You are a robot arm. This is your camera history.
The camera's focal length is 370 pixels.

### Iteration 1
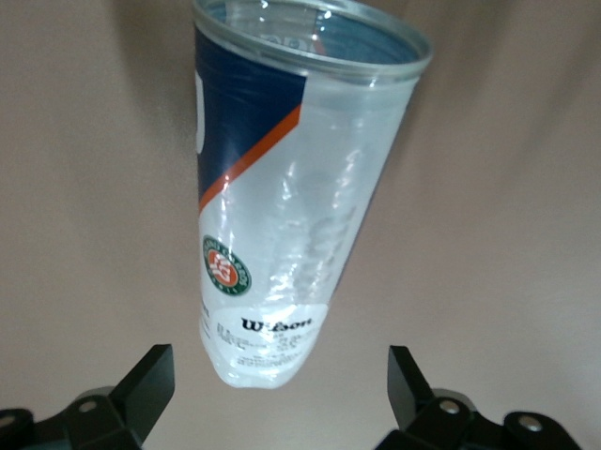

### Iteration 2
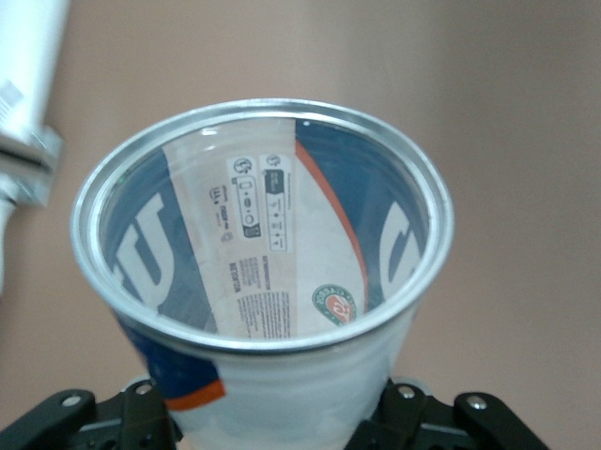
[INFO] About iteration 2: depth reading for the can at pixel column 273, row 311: 180 mm
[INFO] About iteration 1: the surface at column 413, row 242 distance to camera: 242 mm
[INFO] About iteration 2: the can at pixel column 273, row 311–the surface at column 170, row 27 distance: 370 mm
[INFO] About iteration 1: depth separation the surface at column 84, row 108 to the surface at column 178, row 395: 224 mm
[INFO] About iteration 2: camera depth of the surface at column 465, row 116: 338 mm
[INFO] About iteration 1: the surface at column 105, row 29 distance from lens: 145 mm
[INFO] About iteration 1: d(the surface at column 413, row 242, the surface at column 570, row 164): 98 mm
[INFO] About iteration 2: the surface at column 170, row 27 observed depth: 402 mm
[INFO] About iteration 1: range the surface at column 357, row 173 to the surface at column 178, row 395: 372 mm
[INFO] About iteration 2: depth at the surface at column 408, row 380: 124 mm
